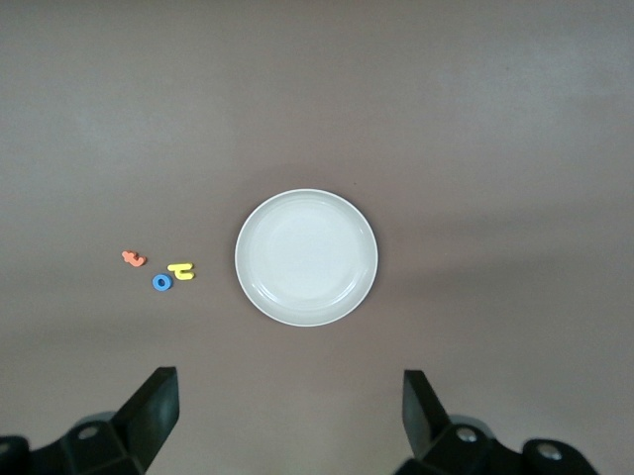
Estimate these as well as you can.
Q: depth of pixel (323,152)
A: About 52.8 centimetres.
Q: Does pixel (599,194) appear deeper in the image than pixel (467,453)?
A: Yep
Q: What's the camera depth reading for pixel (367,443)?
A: The camera is 62.2 centimetres from pixel (367,443).
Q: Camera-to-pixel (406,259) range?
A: It's roughly 56.1 centimetres from the lens.
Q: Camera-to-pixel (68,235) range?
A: Its depth is about 54.3 centimetres.
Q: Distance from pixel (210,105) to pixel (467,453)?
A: Around 51.1 centimetres.
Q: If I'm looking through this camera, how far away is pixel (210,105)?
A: Its depth is about 51.2 centimetres.
